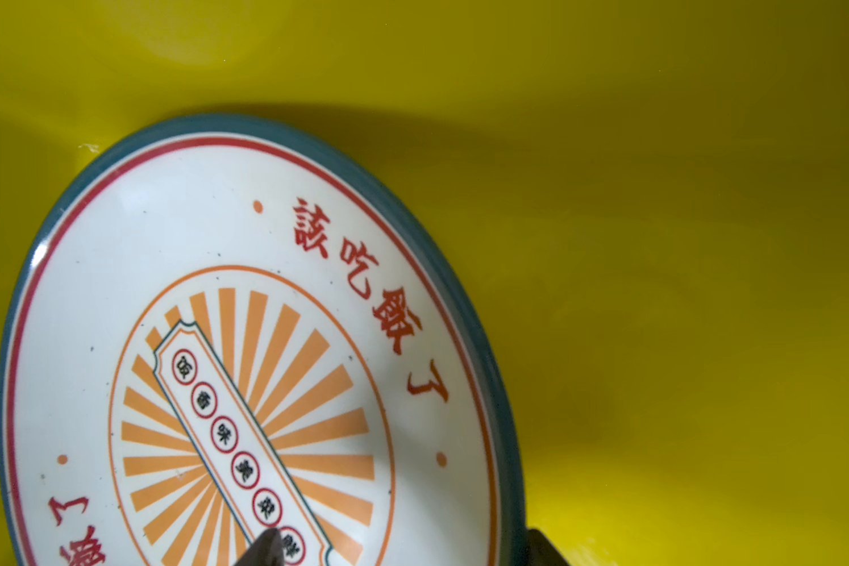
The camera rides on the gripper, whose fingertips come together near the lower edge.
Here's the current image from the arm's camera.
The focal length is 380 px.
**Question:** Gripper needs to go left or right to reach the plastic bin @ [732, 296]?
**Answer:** right

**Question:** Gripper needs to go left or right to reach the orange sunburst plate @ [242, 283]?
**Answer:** left

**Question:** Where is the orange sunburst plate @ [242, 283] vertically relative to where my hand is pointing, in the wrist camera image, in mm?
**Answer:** up by 44 millimeters

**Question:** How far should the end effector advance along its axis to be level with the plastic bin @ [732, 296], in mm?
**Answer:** 35 millimeters

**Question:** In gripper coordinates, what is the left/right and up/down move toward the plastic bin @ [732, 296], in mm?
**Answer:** right by 92 millimeters, then up by 49 millimeters

